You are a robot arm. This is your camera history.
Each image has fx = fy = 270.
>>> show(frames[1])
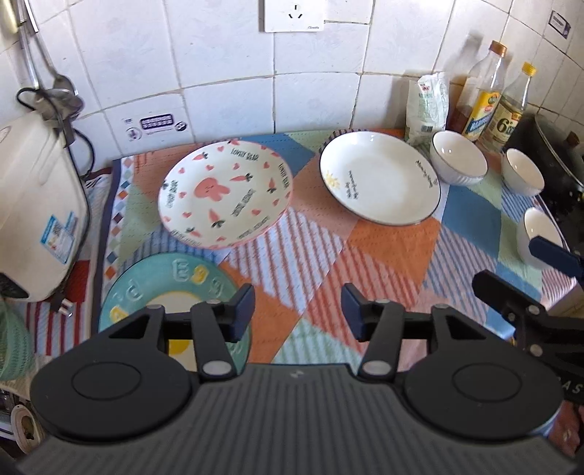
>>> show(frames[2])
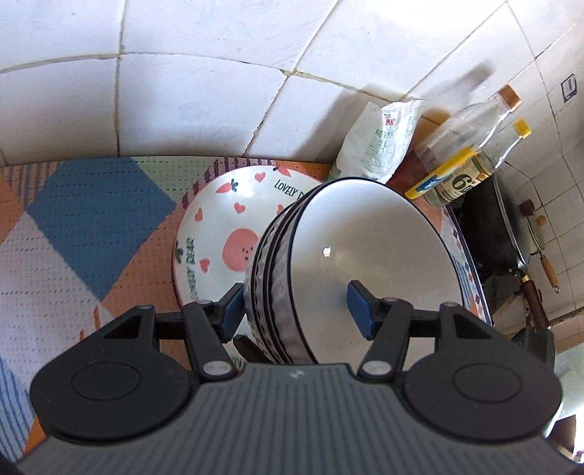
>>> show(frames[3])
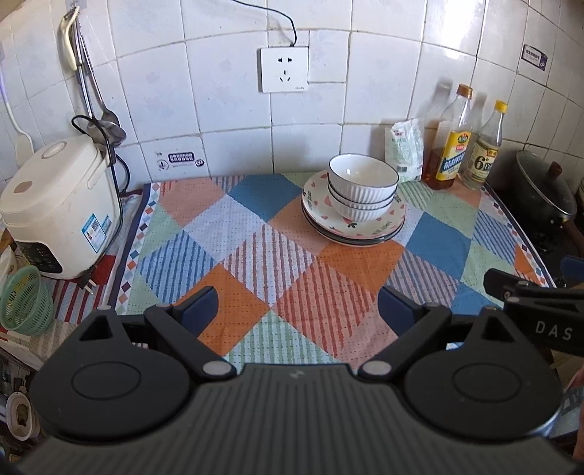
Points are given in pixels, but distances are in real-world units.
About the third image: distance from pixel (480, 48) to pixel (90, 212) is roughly 866 mm
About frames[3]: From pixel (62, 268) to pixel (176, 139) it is 353 mm.
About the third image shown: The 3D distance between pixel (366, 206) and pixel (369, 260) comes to 103 mm.
